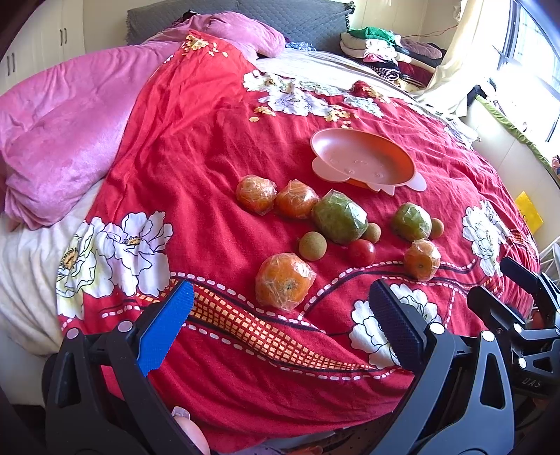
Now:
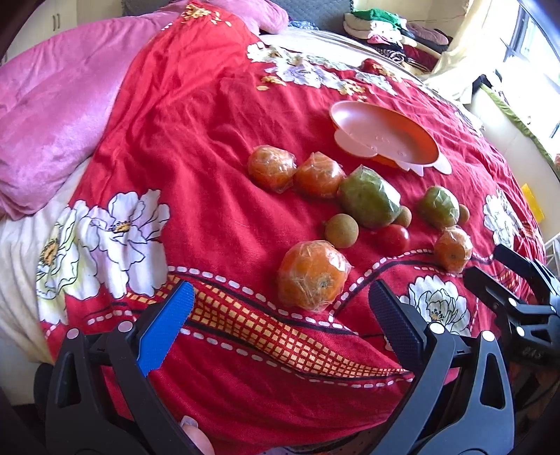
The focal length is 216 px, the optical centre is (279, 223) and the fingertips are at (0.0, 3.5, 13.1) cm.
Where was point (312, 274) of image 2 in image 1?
[279, 278]
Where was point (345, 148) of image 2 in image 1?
[320, 175]
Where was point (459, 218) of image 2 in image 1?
[431, 231]
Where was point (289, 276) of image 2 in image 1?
[262, 280]
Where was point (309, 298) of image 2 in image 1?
[277, 297]
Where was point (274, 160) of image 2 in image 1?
[256, 189]
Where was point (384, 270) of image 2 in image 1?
[350, 278]
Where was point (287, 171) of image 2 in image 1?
[267, 197]
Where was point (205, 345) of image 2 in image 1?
[197, 334]
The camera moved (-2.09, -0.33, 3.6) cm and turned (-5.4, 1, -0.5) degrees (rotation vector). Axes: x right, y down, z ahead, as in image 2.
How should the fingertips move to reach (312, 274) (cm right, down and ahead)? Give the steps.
Same point in image 1: (279, 278)
Lens distortion: small
Corrected for the turn = (279, 278) rotated by (5.4, -1, 0.5) degrees = (275, 257)
Shift in x = 275 - 312 = -37 px
Pixels from centre = 275 - 279 = -4 px
Depth = (focal length · move right - pixels from centre · move ahead) / shift = (216 · (-2.09) - (-4) · 3.6) / (-37) = (-451.44 - (-14.4)) / (-37) = -437.04 / (-37) = 11.8 cm
Right of the camera = (x - centre x) · depth / focal length = (312 - 279) · 11.8 / 216 = 1.8 cm
Down from the camera = (y - centre y) · depth / focal length = (274 - 223) · 11.8 / 216 = 2.8 cm
From the fingertips = (right, down, depth) - fingertips = (1.8, 2.8, 11.8) - (0.0, 3.5, 13.1) = (1.8, -0.7, -1.3) cm
Would closing now pinch that exact spot? yes
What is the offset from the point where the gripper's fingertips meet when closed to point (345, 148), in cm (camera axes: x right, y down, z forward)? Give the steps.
Same point in image 1: (320, 175)
Lens distortion: too large to triangulate
Depth by eye ≈ 19.2 cm
Right of the camera ≈ 6.4 cm
Down from the camera ≈ -7.2 cm
From the fingertips = (right, down, depth) - fingertips = (6.4, -7.2, 19.2) - (0.0, 3.5, 13.1) = (6.4, -10.7, 6.1) cm
Would closing now pinch that exact spot? no
